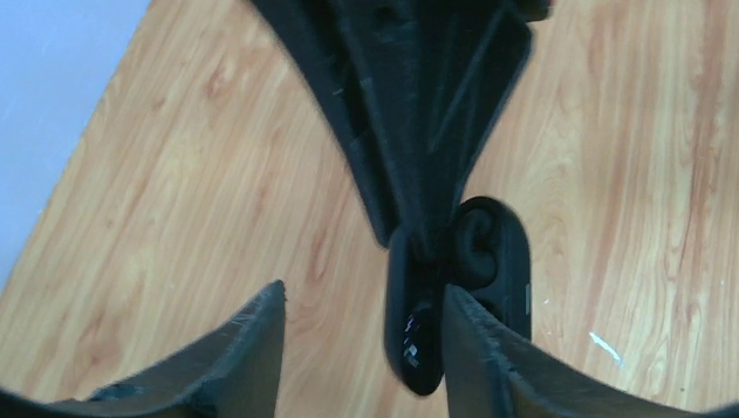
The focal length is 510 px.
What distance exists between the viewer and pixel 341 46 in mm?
138

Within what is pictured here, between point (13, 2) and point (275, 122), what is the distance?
0.918ft

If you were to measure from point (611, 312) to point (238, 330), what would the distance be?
1.186ft

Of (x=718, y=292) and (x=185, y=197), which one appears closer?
(x=718, y=292)

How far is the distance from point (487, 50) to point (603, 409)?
0.369 feet

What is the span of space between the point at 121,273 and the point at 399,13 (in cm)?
48.4

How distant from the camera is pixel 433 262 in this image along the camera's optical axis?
0.16m

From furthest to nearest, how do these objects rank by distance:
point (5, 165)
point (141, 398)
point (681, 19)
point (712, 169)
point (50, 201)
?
point (50, 201) > point (5, 165) > point (681, 19) > point (712, 169) > point (141, 398)

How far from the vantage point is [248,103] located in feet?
1.83

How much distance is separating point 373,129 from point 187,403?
0.10 m

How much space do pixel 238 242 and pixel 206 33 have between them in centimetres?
28.1

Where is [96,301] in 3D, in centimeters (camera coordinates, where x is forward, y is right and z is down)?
(50.4, -27.6, 9.4)

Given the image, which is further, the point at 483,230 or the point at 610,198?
the point at 610,198

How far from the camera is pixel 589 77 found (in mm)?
473

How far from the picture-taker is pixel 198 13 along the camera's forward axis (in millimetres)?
633

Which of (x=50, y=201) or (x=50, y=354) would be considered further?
(x=50, y=201)

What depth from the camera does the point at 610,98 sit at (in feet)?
1.51

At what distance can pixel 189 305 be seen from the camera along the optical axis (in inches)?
18.84

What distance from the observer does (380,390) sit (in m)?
0.41

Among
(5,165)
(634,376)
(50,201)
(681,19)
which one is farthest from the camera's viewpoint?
(50,201)

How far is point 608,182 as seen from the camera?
0.43 metres

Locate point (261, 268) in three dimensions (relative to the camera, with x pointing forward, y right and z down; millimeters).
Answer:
(476, -102, 57)

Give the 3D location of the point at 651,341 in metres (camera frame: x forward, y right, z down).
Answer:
(0.374, 0.213, 0.100)
